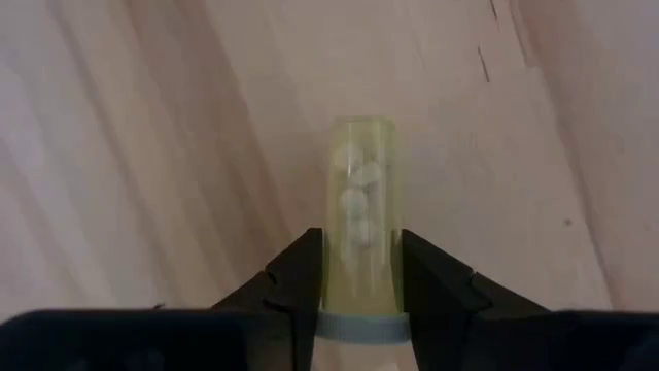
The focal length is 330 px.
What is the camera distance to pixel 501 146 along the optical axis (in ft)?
0.43

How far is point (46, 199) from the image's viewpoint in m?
0.12

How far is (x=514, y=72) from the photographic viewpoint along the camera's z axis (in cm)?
13.0

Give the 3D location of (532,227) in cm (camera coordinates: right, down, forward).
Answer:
(8.2, 1.6, 13.5)

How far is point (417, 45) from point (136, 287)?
14.2cm

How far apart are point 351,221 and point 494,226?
0.07 meters

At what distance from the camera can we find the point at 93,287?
0.415ft

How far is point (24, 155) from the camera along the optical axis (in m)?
0.12

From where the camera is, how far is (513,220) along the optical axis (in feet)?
0.44

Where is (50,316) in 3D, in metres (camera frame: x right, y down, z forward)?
(-0.030, 0.014, 0.035)

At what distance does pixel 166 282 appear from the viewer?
0.419ft

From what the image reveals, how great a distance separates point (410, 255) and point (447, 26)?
0.09m

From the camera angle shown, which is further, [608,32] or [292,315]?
[608,32]

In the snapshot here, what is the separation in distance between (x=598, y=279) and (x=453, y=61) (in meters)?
0.11

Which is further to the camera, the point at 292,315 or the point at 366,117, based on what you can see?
the point at 366,117

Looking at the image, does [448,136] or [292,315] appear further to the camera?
[448,136]

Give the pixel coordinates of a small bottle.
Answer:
(360, 222)

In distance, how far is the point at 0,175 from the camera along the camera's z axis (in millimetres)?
122
